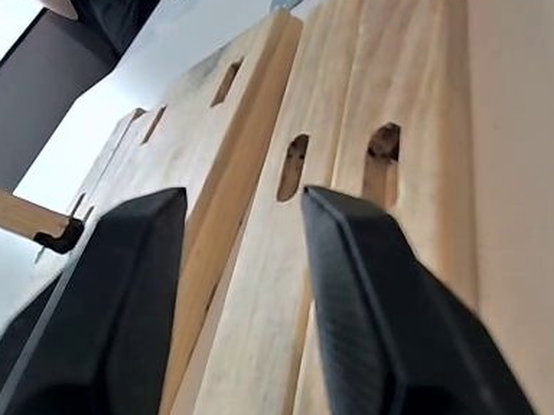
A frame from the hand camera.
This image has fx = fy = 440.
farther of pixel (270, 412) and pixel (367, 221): pixel (270, 412)
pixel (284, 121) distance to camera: 7.1 in
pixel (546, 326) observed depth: 3.8 in
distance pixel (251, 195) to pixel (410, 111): 3.5 in
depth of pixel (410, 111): 5.2 in
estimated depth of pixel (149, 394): 2.8 in
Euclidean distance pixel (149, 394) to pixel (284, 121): 5.0 in
